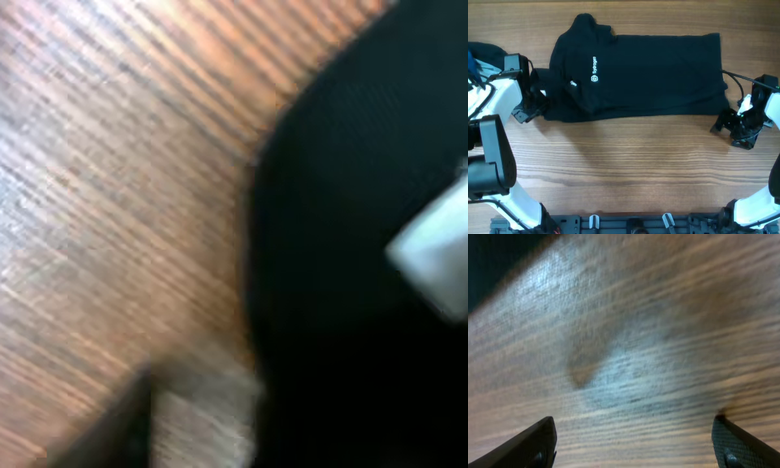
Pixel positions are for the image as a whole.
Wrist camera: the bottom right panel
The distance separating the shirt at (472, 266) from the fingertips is 3.5in.
